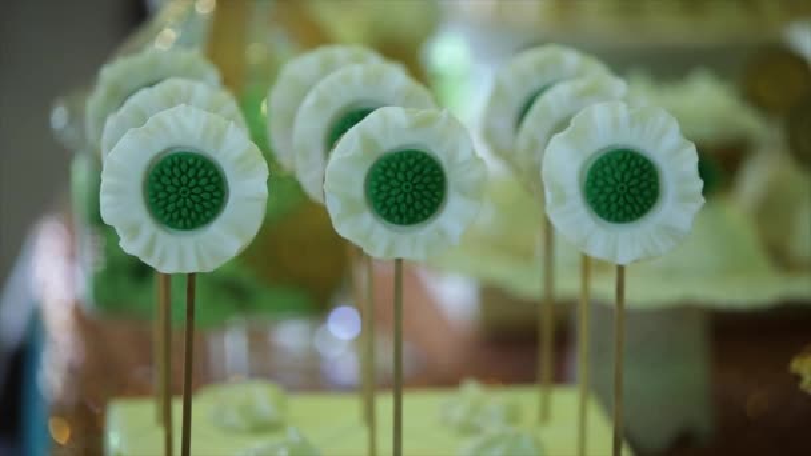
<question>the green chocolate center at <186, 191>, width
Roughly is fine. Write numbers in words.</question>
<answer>One inch.</answer>
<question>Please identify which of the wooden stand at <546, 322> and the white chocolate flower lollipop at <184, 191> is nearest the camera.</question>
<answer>The white chocolate flower lollipop.</answer>
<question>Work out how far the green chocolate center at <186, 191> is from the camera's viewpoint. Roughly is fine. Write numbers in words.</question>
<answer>Twenty-four inches.</answer>
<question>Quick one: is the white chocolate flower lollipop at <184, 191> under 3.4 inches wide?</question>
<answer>Yes.</answer>
